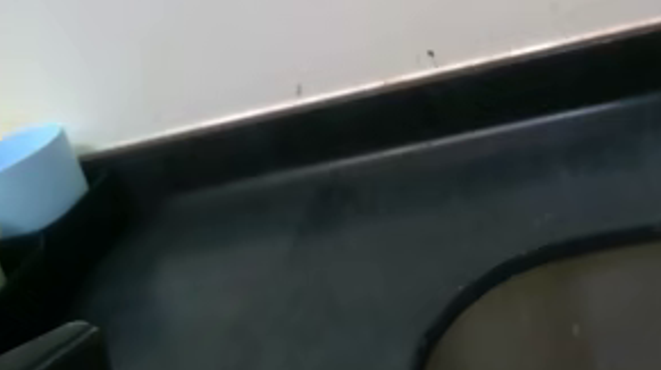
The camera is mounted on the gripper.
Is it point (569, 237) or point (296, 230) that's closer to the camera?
point (569, 237)
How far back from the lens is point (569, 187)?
roughly 16.4 inches
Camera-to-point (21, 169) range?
roughly 20.8 inches
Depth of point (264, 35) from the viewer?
roughly 20.5 inches
